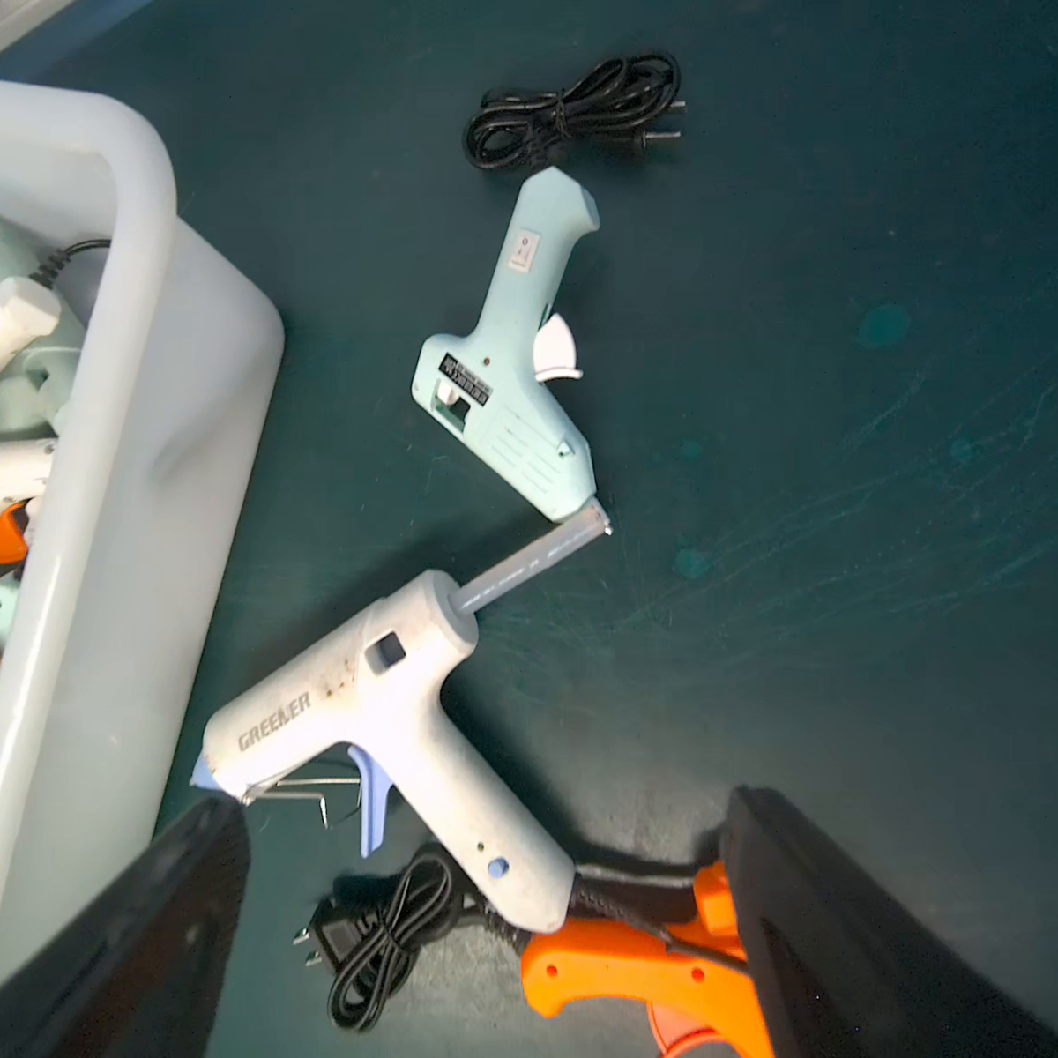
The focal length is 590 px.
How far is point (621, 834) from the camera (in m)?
0.261
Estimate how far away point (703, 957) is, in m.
0.226
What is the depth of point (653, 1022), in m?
0.242
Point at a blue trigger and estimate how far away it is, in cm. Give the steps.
Position in the image: (371, 777)
Endpoints: (369, 755), (380, 845)
Apparent size = √((380 - 369)² + (845 - 755)²) = 91 px
Actual size ≈ 4.5 cm
Depth = focal length · actual size / apparent size = 590 · 4.5 / 91 = 29.2 cm
